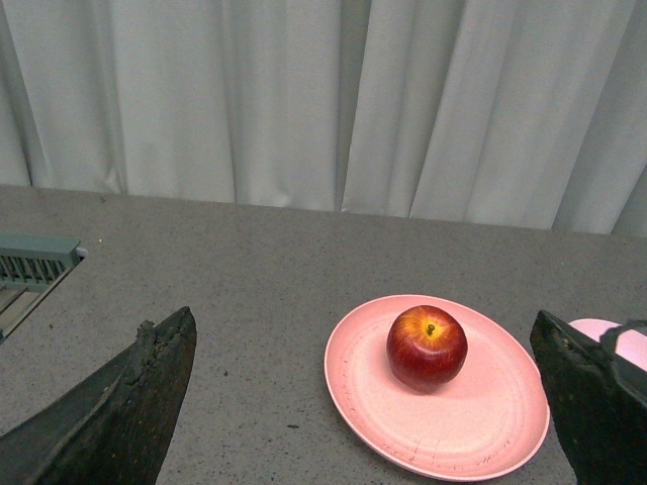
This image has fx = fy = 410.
Which way should the wrist camera pan, left or right, to bring the salmon-pink plate seen at (475, 429) to the middle of the image?
Answer: Right
If you had to nudge the glossy dark-red apple into the gripper's reach, which direction, right or left, in the camera frame would you nudge it?
Answer: Left
Hooking the glossy dark-red apple and towing it leftward across the picture would take it which way, toward the centre or away from the centre?
Answer: Toward the centre
